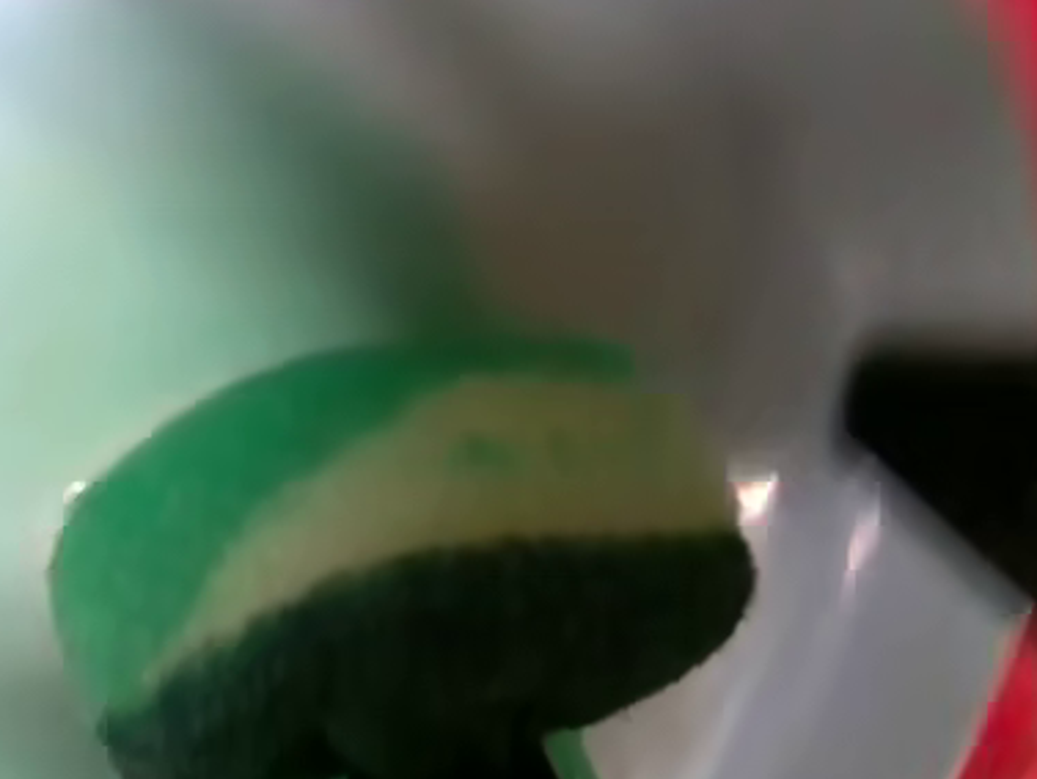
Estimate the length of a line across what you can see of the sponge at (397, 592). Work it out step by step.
Actual size ≈ 4.0 cm
Endpoints: (356, 771), (457, 339)
Size in pixels = √((457 - 356)² + (771 - 339)²) = 444 px
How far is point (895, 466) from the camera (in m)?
0.11
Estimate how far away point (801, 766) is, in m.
0.14
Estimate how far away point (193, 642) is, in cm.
7.4
